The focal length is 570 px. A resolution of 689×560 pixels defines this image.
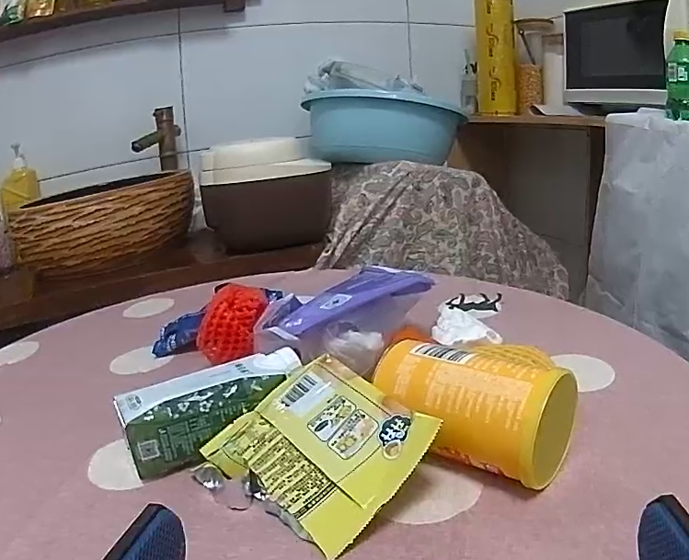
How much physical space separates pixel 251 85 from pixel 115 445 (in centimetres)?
112.5

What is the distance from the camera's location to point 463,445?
0.981 feet

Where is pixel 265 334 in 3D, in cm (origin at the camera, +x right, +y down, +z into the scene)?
(-6.0, 4.0, 42.6)

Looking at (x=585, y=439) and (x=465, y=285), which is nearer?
(x=585, y=439)

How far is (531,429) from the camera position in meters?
0.270

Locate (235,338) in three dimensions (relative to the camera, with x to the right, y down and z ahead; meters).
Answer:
(-0.092, 0.048, 0.468)

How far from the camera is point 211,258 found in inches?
37.54

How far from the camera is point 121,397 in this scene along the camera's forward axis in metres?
0.353

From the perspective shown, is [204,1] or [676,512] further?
[204,1]

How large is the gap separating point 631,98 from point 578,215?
0.402 meters

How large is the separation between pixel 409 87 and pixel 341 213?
366 mm

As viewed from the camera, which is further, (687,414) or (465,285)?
(465,285)

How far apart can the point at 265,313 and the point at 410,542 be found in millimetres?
232

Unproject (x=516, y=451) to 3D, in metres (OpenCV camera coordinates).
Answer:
(0.089, 0.089, 0.275)

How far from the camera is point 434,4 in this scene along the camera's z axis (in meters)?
1.421

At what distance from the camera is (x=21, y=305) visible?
84.9cm

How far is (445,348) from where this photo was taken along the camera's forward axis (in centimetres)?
34.0

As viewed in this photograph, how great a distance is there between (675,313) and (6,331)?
1119 millimetres

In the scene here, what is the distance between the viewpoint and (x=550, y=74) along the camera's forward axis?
121.1 centimetres

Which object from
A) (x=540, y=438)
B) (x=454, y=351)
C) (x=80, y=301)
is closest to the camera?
(x=540, y=438)

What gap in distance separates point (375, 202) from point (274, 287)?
35.0cm

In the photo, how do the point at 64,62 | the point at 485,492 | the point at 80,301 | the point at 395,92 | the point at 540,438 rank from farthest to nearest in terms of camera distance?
the point at 64,62 → the point at 395,92 → the point at 80,301 → the point at 485,492 → the point at 540,438

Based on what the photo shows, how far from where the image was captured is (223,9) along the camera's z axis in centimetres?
126.4
